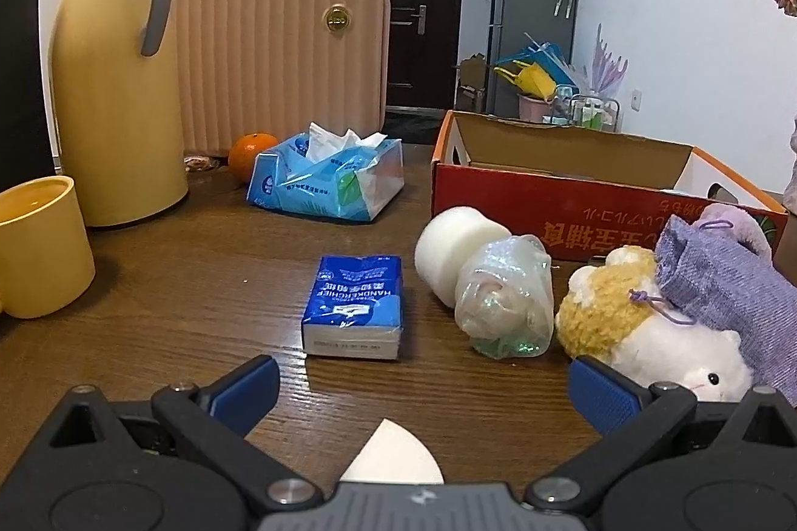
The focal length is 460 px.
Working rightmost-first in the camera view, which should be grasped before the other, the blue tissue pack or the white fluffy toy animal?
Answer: The white fluffy toy animal.
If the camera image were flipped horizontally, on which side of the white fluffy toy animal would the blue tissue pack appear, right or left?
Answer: Right.
